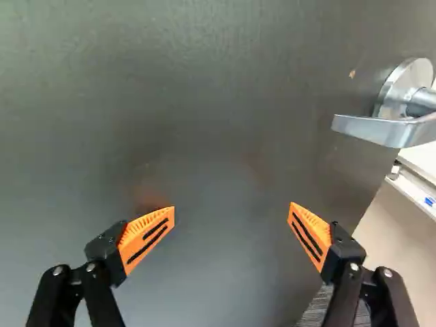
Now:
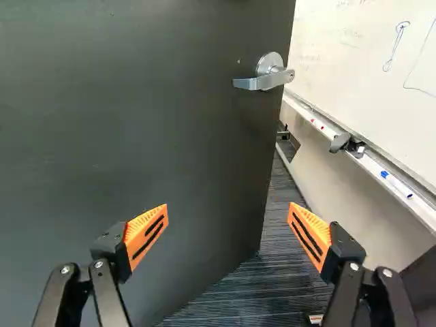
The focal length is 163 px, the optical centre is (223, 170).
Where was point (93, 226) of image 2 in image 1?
hidden
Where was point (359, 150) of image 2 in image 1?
[393, 171]
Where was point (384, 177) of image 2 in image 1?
[430, 205]
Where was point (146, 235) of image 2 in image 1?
on the gripper
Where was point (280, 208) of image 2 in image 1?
hidden
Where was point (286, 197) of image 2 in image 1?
hidden
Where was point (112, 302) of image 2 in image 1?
on the gripper
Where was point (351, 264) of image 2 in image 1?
on the gripper
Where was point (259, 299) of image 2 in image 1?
out of view
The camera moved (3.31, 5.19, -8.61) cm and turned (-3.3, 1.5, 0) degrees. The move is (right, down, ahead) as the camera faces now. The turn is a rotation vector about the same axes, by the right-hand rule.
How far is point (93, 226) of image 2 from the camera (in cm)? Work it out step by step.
Same point in image 1: hidden, so can't triangulate
Estimated depth ≈ 35.1 cm
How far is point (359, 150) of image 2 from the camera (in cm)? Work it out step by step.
Same point in image 1: (393, 171)
Lens distortion: too large to triangulate
Estimated depth ≈ 67.3 cm
